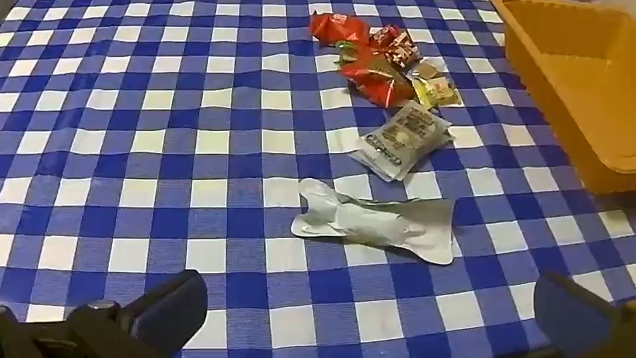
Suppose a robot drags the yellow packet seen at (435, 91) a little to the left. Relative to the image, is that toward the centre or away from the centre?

toward the centre

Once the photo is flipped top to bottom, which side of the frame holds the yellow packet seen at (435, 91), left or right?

right

